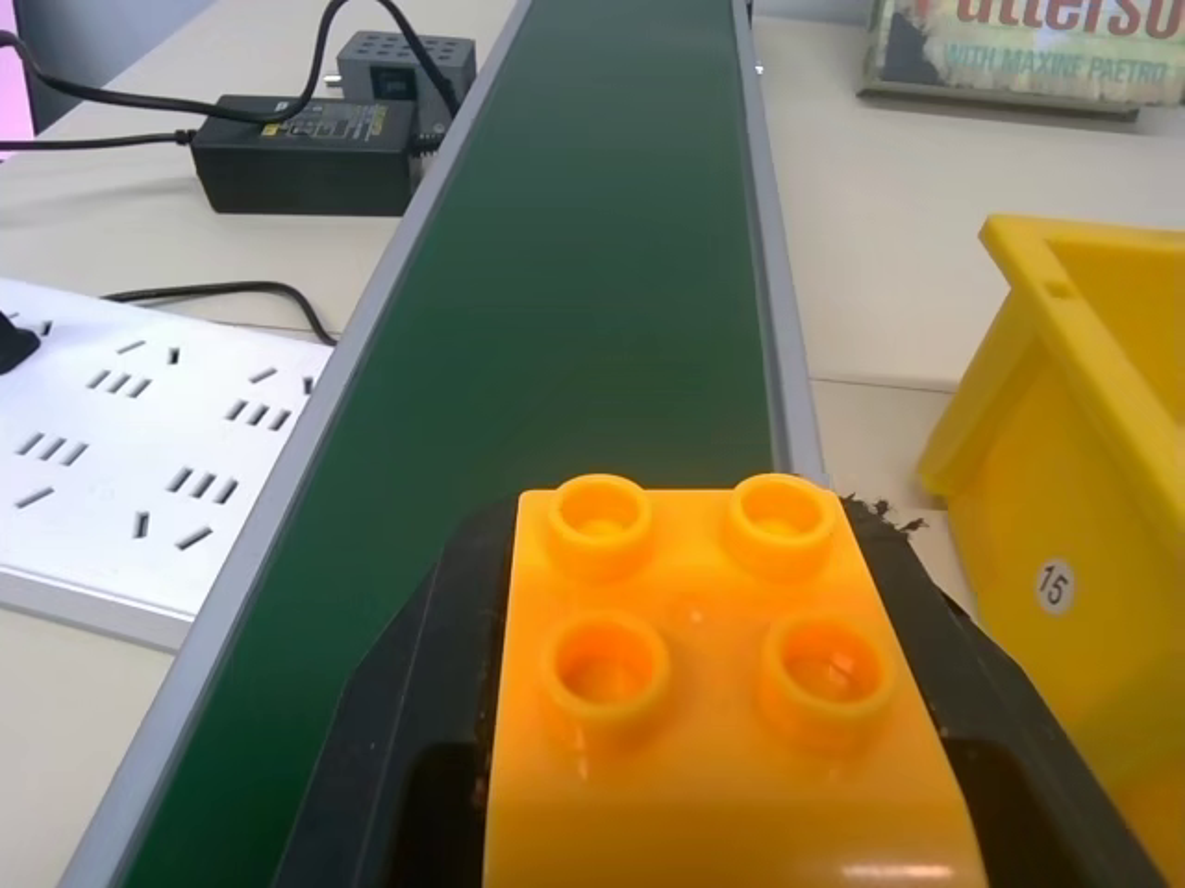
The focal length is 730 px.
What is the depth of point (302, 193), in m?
0.309
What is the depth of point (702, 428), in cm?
13.5
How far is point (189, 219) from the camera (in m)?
0.310
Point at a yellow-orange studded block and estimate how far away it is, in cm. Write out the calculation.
Pixel: (713, 722)
Edge pixels: (500, 681), (911, 681)
Apparent size = 911 − 500 = 411 px
True size ≈ 3.6 cm
Depth = focal length × true size ÷ apparent size = 730 × 3.6 ÷ 411 = 6.4 cm
